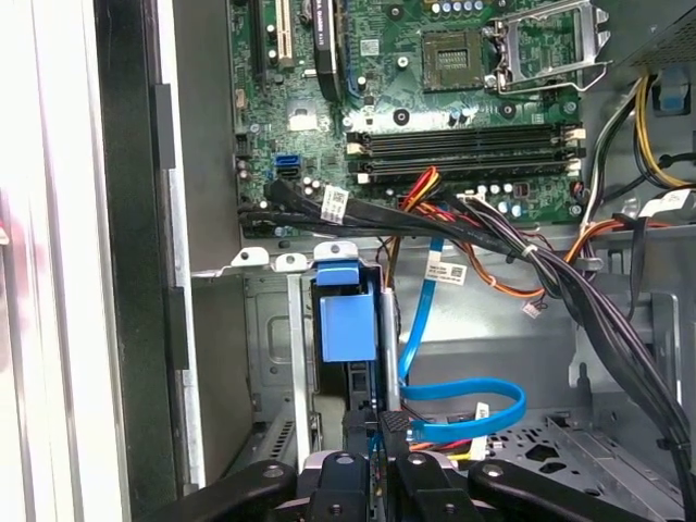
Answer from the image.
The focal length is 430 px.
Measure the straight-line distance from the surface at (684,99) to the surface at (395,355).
29.9 cm.
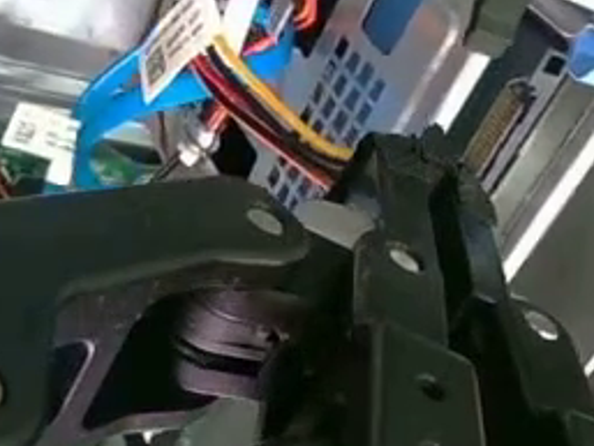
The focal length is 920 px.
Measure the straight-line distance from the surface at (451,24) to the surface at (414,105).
1.8 cm.
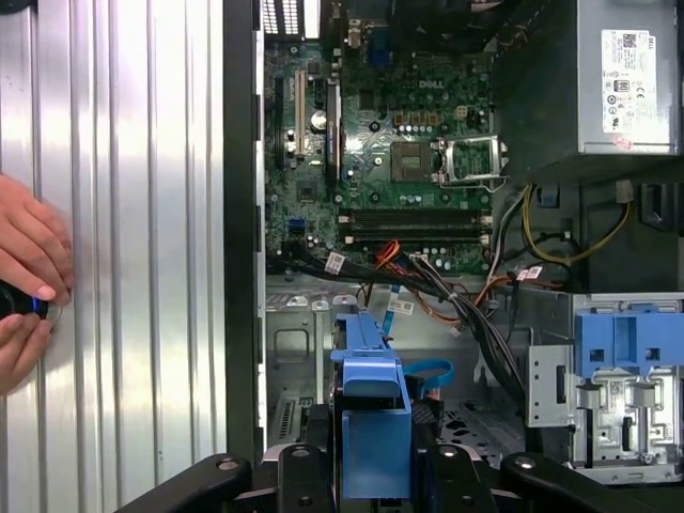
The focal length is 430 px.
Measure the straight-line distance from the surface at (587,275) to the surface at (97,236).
52.3 cm.
